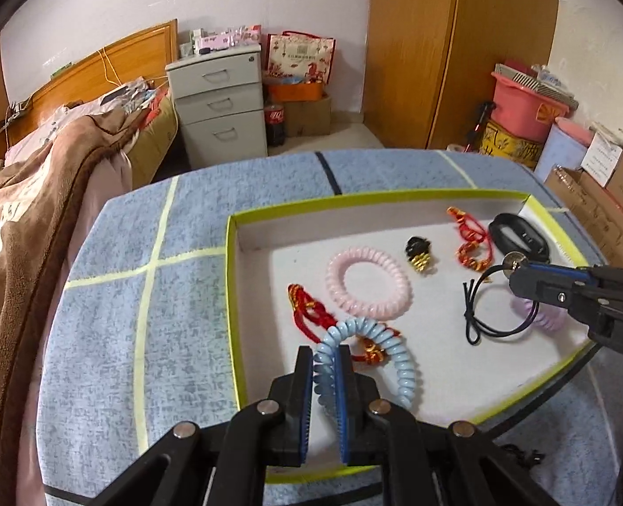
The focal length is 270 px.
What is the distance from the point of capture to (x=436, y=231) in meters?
0.203

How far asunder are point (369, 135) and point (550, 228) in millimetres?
1505

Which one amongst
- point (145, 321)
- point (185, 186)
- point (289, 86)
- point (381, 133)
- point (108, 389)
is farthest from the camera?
point (381, 133)

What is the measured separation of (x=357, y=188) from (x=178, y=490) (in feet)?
0.797

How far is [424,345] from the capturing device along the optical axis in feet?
0.461

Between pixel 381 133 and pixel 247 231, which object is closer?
pixel 247 231

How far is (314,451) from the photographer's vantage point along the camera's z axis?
0.340 ft

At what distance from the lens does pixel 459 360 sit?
0.132 meters

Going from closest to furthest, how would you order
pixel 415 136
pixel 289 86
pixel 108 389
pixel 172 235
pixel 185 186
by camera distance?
pixel 108 389 < pixel 172 235 < pixel 185 186 < pixel 415 136 < pixel 289 86

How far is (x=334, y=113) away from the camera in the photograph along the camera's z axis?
159.5 centimetres

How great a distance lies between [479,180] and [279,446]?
0.322 meters

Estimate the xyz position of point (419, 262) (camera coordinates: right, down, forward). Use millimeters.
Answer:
(72, 5, 172)

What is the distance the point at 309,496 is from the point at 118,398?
0.398 feet

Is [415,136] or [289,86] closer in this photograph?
[415,136]

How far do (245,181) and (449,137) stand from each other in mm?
1005

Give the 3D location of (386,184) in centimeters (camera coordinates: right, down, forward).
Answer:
(7.0, -6.6, 24.6)

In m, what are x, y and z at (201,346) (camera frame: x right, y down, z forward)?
(-0.064, 0.053, 0.142)

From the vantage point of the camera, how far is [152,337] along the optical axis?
0.469ft

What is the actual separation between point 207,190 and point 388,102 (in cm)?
128.3

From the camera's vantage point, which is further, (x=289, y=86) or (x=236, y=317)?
(x=289, y=86)

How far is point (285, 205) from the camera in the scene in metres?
0.175

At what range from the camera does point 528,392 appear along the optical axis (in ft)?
0.284

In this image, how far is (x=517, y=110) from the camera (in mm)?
666
